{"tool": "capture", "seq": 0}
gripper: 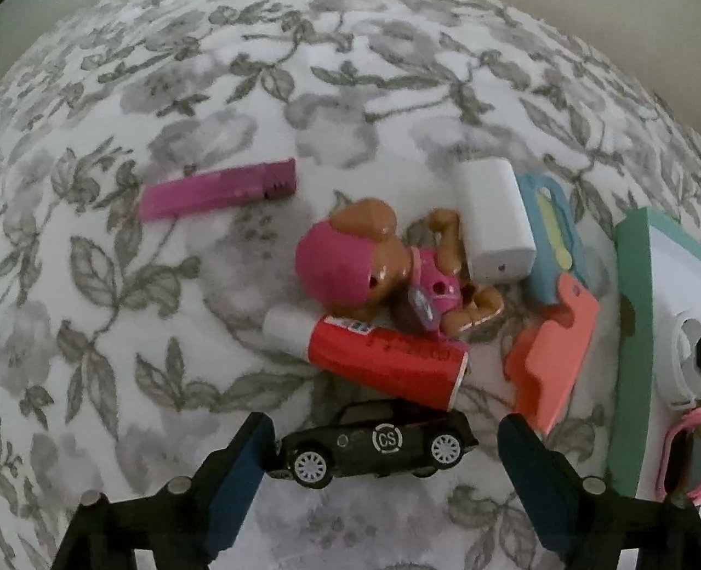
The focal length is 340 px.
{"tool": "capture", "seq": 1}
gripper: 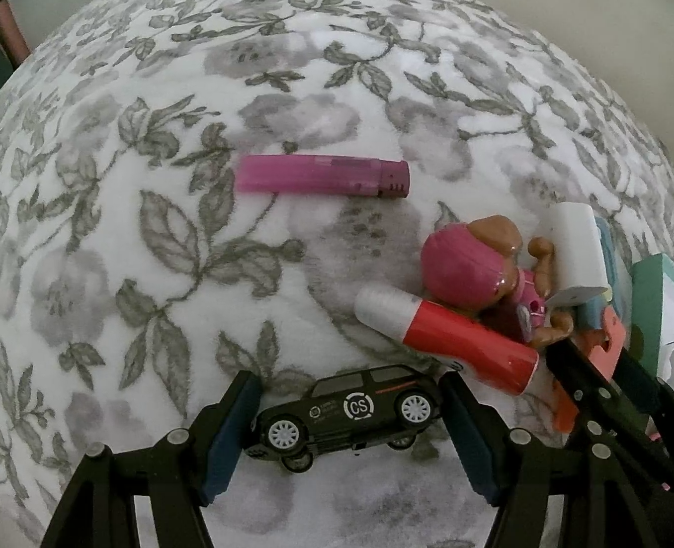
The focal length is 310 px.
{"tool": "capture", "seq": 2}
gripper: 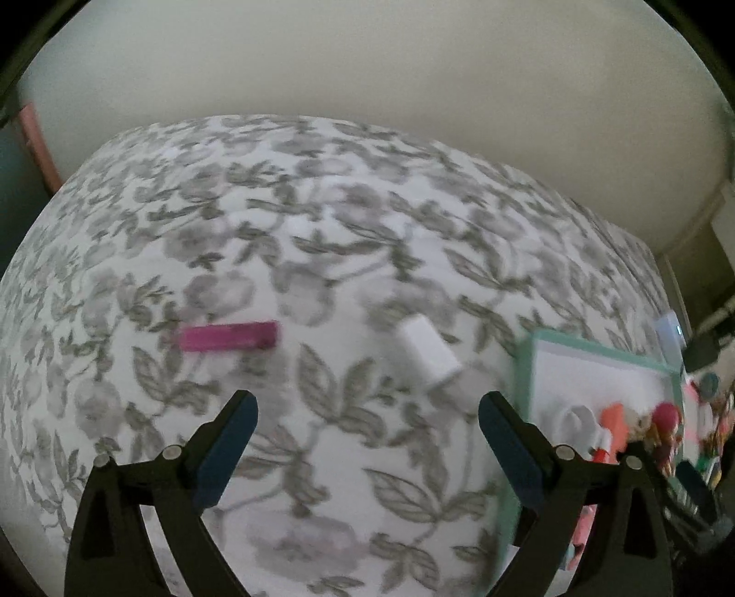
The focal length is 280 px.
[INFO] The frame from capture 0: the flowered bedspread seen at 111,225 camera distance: 5.8 inches
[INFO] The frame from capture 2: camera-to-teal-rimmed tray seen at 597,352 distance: 7.7 inches
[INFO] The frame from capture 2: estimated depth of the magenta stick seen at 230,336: 7.5 inches
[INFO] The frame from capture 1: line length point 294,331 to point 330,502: 3.1 inches
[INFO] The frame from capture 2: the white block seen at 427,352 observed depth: 6.5 inches
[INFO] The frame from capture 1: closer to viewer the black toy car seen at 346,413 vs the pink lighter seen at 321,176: the black toy car
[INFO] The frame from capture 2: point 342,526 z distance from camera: 5.8 inches
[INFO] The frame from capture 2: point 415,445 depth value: 6.9 inches
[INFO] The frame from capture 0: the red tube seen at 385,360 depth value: 4.1 inches
